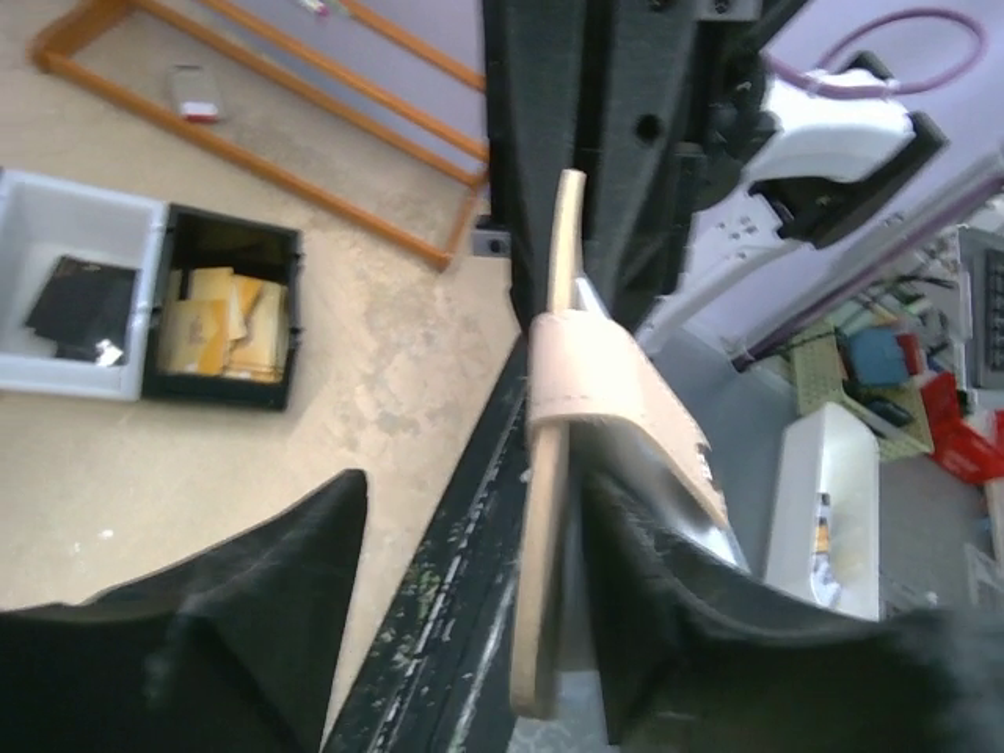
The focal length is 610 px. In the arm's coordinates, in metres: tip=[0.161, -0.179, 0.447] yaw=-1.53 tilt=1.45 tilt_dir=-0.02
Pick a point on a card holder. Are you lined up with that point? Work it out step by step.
Card holder: pixel (593, 367)
Spot straight below the gripper: (476, 484)
Offset right in the picture: about 0.000 m
Offset up in the picture: about -0.002 m
Picture right, in the arm's axes = (cos(yaw), sin(yaw)) = (cos(-1.53), sin(-1.53)) = (0.041, -0.999)
Picture up, in the arm's axes = (-sin(yaw), cos(yaw)) = (0.999, 0.041)
Move = offset right * picture right + offset up * picture up = 0.000 * (0.041, -0.999) + (-0.002) * (0.999, 0.041) = (-0.002, 0.000) m
Target = tip + move = (0.161, -0.179) + (-0.002, 0.000) = (0.159, -0.179) m
Length of the move = sqrt((-0.002)^2 + 0.000^2) = 0.002 m
Lined up (within 0.02 m)? 0.002 < 0.02, so yes
